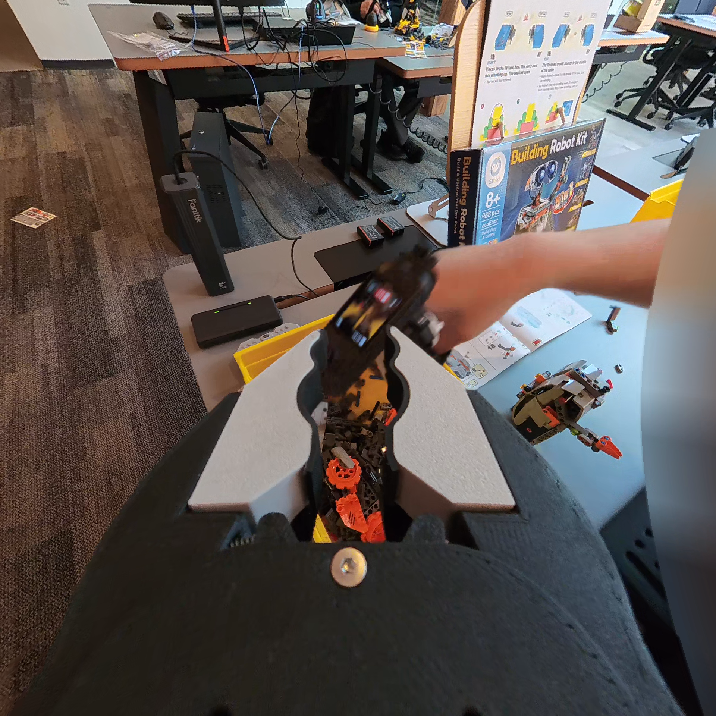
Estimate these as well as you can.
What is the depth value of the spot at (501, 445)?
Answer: Judging by eye, the spot at (501, 445) is 76 mm from the camera.
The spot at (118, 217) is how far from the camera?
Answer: The camera is separated from the spot at (118, 217) by 1717 mm.
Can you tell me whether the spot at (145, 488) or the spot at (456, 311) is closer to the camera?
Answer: Between the spot at (145, 488) and the spot at (456, 311), the one that comes first in depth is the spot at (145, 488).
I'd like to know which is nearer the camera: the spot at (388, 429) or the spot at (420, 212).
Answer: Checking the spot at (388, 429) against the spot at (420, 212), the one with less depth is the spot at (388, 429).
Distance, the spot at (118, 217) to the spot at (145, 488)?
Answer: The segment joining the spot at (118, 217) and the spot at (145, 488) has a length of 2270 mm.
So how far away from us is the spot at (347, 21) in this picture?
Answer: The spot at (347, 21) is at a depth of 1520 mm.
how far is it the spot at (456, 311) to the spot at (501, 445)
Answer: The actual distance between the spot at (456, 311) and the spot at (501, 445) is close to 189 mm.
